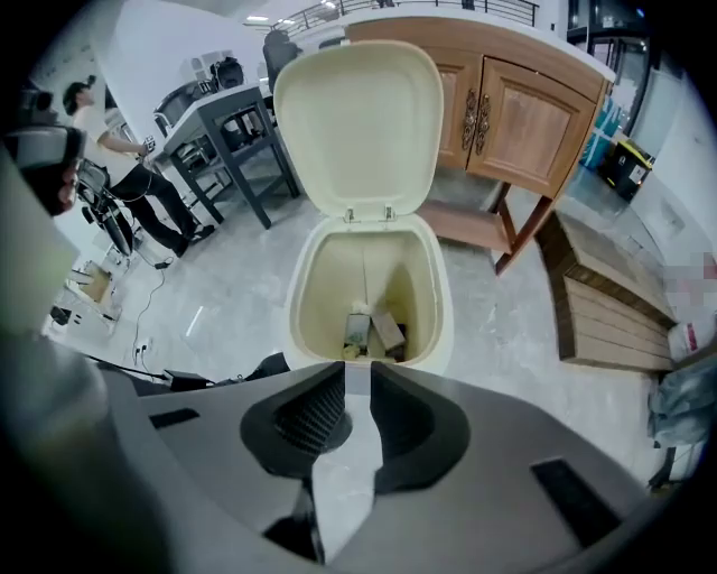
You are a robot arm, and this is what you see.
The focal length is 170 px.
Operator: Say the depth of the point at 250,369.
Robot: 56.6 centimeters.
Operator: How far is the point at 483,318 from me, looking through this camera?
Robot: 53.6 centimeters.
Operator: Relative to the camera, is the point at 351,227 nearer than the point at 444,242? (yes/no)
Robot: Yes.
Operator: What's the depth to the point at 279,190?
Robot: 115.7 centimeters.
